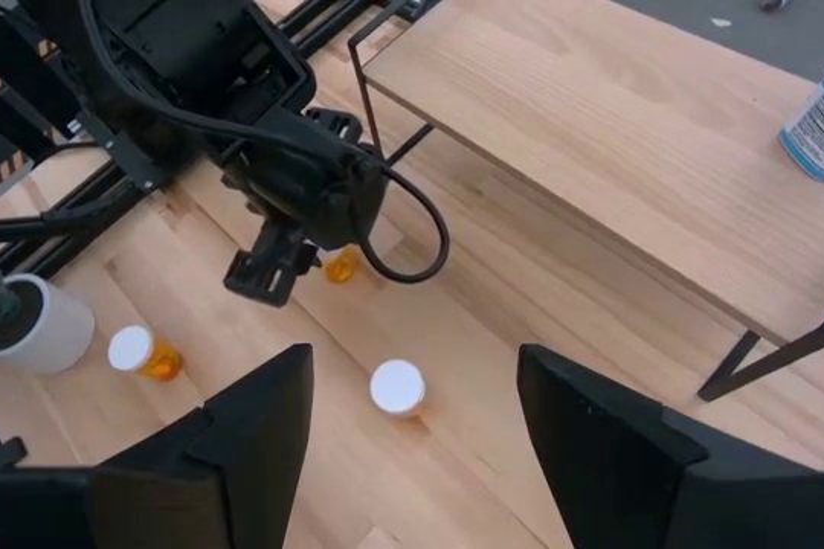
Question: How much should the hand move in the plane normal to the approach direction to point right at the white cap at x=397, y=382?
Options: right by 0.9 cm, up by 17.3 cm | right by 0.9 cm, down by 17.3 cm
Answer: right by 0.9 cm, down by 17.3 cm

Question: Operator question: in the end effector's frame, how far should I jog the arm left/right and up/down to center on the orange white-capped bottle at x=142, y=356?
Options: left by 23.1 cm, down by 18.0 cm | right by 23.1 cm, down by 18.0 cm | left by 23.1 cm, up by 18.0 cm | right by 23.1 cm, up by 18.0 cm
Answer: left by 23.1 cm, down by 18.0 cm

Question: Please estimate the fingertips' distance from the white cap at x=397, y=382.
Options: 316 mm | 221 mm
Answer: 316 mm

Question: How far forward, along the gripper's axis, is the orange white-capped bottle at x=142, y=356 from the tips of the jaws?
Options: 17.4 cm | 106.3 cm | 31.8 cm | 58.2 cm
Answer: 31.8 cm

